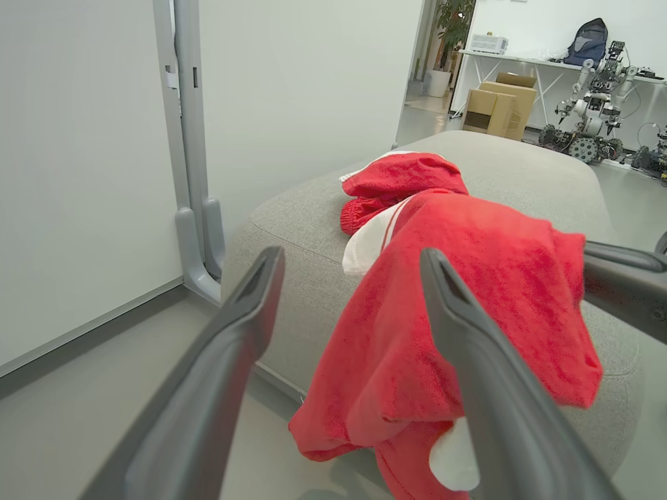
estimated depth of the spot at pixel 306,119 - 90cm
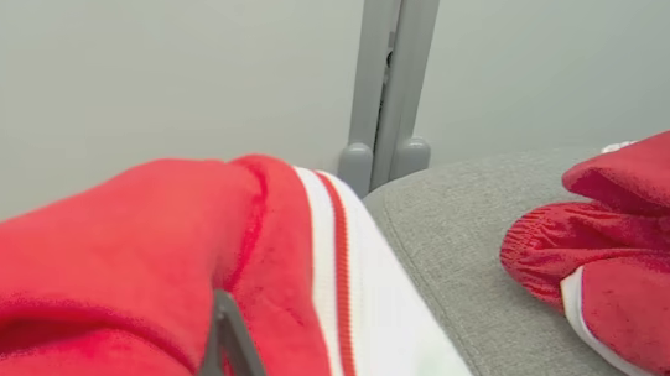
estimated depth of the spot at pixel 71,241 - 9cm
